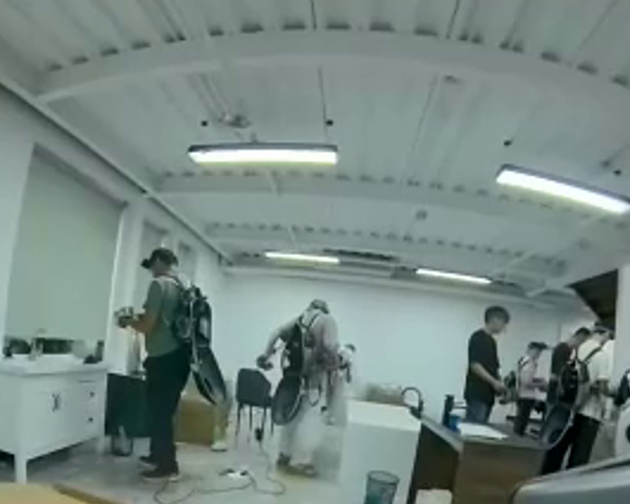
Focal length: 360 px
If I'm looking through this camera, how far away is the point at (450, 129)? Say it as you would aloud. Nine feet.
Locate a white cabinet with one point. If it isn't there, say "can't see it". (43, 417)
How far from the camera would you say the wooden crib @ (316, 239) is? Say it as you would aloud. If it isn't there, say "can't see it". can't see it
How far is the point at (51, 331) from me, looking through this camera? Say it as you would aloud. Eight feet.
